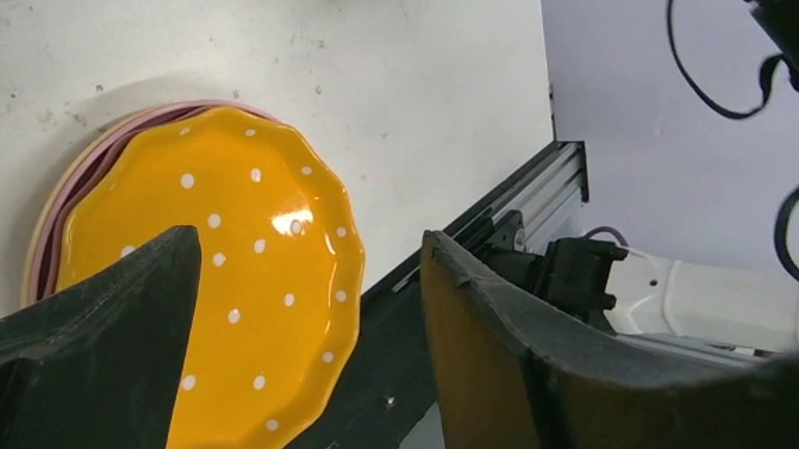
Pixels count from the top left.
Which side border of the image, left or right, has more space between it and the scalloped orange white-dotted plate seen at column 220, row 171?
Right

Suppose the image is mirrored across its vertical midline. Is the scalloped orange white-dotted plate seen at column 220, row 171 then right or left of centre?
Right

